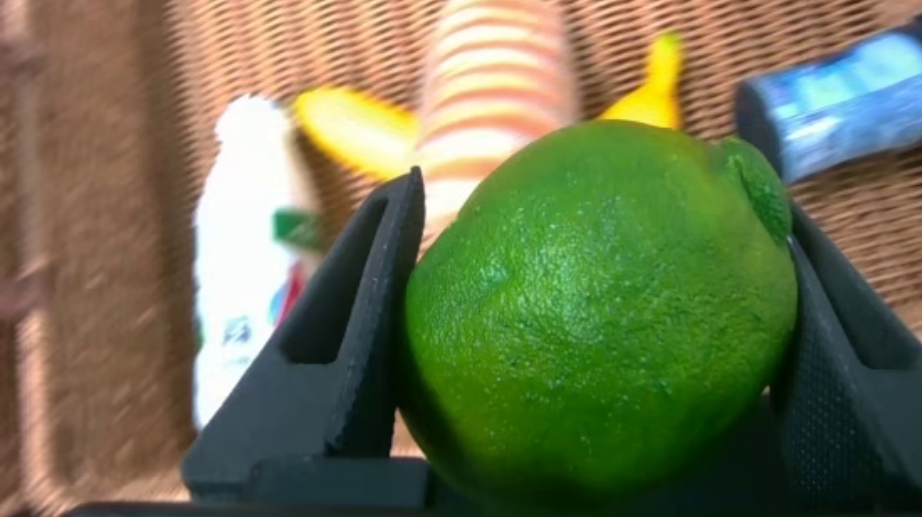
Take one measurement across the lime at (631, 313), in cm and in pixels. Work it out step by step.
Actual span ≈ 6.6 cm
Endpoints: (405, 313), (795, 313)
Apparent span = 795 − 405 = 390 px
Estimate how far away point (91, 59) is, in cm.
26.9
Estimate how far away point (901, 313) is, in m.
0.230
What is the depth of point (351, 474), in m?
0.065
